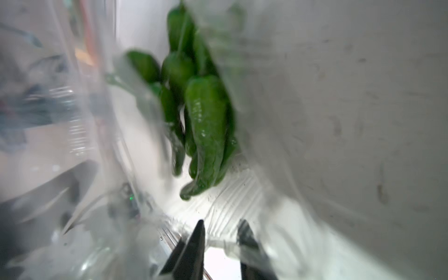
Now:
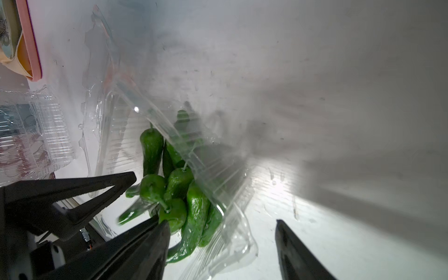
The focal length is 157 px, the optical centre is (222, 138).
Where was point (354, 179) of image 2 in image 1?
out of view
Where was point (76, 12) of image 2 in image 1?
out of view
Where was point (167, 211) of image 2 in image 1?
moved
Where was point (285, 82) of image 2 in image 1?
out of view
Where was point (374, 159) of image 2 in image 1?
out of view
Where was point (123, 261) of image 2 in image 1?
moved
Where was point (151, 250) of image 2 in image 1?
on the gripper
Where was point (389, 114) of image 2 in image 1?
out of view
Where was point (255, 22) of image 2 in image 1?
out of view
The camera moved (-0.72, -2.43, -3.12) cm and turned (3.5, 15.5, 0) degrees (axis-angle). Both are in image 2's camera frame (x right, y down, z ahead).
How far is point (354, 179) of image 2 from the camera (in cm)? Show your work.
In image 1: out of view, so can't triangulate
Estimated depth ≈ 9.1 cm
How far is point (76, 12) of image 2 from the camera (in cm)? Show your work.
In image 1: out of view, so can't triangulate
Estimated depth ≈ 22.4 cm
